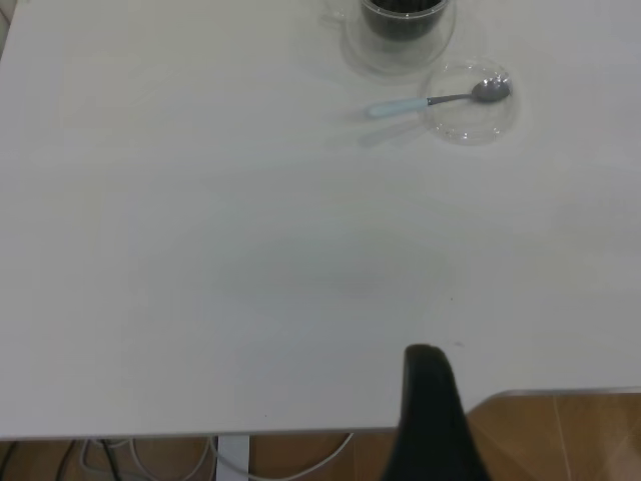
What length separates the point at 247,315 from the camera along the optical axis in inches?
19.12

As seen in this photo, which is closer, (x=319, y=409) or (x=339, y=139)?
(x=319, y=409)

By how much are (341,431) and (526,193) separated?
25.3cm

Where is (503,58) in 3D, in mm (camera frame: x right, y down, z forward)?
(168, -181, 590)

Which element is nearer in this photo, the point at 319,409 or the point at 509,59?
the point at 319,409

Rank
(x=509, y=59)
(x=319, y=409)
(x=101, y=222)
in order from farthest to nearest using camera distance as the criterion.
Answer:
(x=509, y=59)
(x=101, y=222)
(x=319, y=409)

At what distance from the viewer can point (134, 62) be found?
59.6 cm

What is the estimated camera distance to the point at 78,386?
1.523ft

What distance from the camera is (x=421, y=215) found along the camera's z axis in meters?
0.520

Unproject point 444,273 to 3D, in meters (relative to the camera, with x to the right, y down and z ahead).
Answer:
(0.095, 0.021, 0.498)

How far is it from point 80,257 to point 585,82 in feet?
1.560

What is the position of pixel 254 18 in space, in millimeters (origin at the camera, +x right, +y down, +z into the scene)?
(-72, -230, 618)

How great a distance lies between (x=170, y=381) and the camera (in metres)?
0.464

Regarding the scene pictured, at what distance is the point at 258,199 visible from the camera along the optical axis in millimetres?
530

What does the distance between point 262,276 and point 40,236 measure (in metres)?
0.191

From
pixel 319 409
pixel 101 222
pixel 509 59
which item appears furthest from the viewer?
pixel 509 59

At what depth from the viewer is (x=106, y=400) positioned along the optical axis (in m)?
0.459

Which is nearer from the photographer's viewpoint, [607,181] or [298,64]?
[607,181]

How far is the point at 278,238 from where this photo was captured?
514 millimetres

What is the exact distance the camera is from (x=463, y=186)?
531 millimetres

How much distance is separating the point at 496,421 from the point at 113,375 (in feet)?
2.713

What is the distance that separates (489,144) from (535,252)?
10.8cm

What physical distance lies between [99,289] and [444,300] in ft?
0.907
